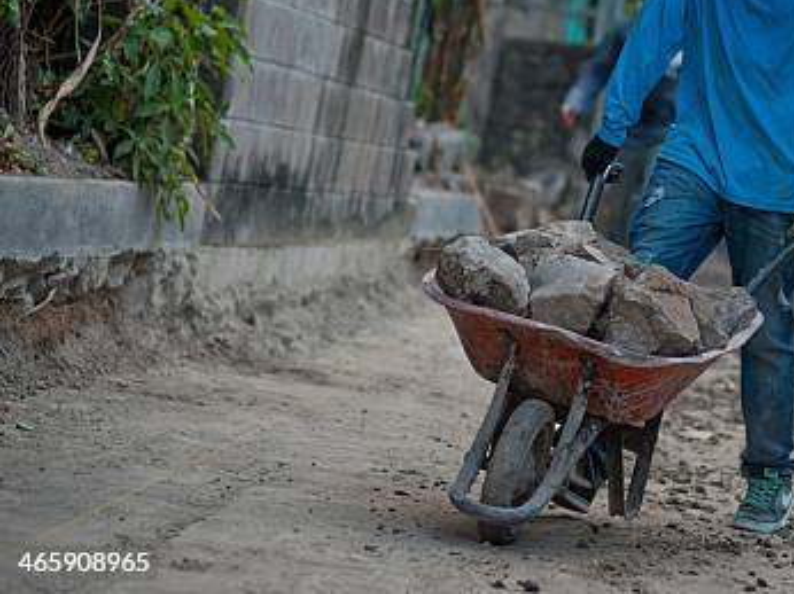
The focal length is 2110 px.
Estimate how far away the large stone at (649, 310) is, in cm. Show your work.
Edge pixels: (598, 325), (698, 325)
Real size ≈ 24.9 cm
Size in pixels = 698 - 598 = 100 px
Depth = focal length × real size / size in pixels = 2110 × 24.9 / 100 = 525.4 cm
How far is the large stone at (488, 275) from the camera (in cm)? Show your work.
Edge pixels: (436, 262), (530, 286)
Real size ≈ 24.3 cm
Size in pixels = √((530 - 436)² + (286 - 262)²) = 97 px
Depth = focal length × real size / size in pixels = 2110 × 24.3 / 97 = 528.6 cm
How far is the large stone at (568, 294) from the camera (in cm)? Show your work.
Edge pixels: (530, 276), (607, 300)
Real size ≈ 20.0 cm
Size in pixels = √((607 - 530)² + (300 - 276)²) = 81 px
Depth = focal length × real size / size in pixels = 2110 × 20.0 / 81 = 521.0 cm
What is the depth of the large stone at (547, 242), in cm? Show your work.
Edge pixels: (500, 248), (592, 226)
Real size ≈ 24.8 cm
Size in pixels = √((592 - 500)² + (248 - 226)²) = 95 px
Depth = focal length × real size / size in pixels = 2110 × 24.8 / 95 = 550.8 cm
